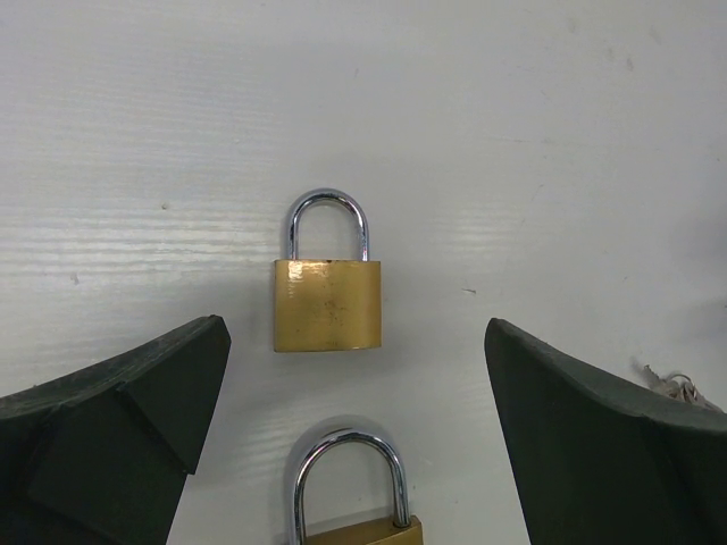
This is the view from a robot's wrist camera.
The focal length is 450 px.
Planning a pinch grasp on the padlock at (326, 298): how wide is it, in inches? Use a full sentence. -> The padlock at (326, 298) is roughly 1.8 inches across.
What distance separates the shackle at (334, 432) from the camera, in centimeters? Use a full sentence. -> The shackle at (334, 432) is at a depth of 20.4 centimeters.
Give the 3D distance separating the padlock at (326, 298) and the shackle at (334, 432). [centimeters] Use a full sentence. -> Going straight from the padlock at (326, 298) to the shackle at (334, 432) covers 6.3 centimeters.
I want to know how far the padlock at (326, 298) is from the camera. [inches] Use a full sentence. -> The distance between the lens and the padlock at (326, 298) is 7.6 inches.
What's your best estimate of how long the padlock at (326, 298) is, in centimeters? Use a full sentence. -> Measured end to end, the padlock at (326, 298) is approximately 7.3 centimeters.
